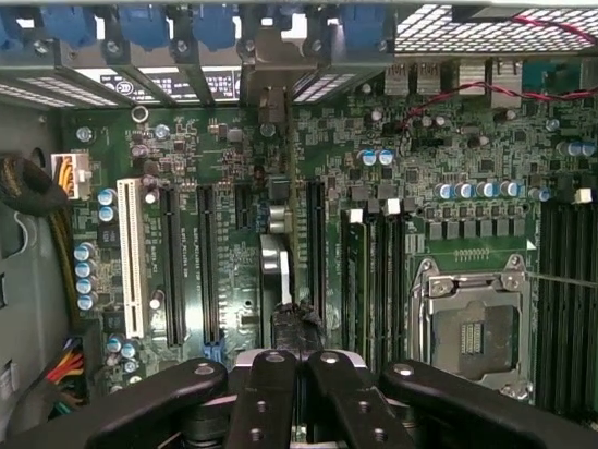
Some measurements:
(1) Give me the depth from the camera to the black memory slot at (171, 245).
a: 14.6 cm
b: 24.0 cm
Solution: b
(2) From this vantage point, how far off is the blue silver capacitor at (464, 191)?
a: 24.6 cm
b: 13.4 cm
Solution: a
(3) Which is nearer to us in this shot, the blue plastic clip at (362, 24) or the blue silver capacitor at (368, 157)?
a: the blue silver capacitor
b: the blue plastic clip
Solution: b
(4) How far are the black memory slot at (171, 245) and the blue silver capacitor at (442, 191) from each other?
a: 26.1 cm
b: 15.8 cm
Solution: b
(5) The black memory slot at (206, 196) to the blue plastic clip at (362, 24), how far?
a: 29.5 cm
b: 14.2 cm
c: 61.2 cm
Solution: b
